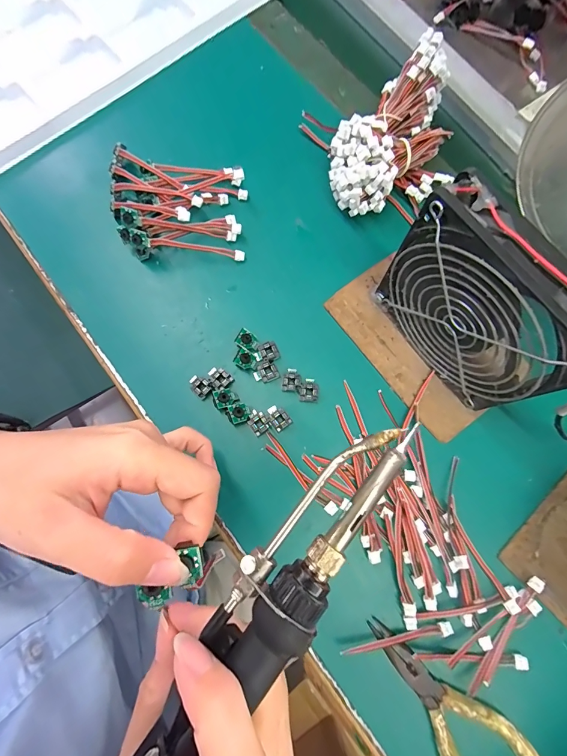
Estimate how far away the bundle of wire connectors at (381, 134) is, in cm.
29.9
